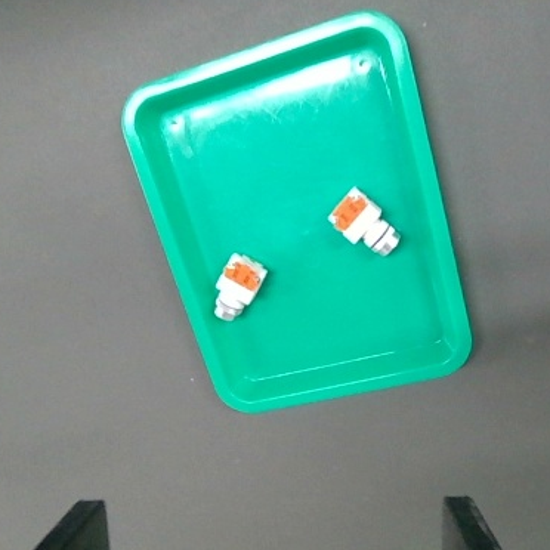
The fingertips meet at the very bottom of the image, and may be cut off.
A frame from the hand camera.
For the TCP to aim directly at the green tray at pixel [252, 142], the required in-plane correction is 4.8 cm to the left and 19.5 cm up.
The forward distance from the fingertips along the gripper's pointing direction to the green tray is 39.2 cm.
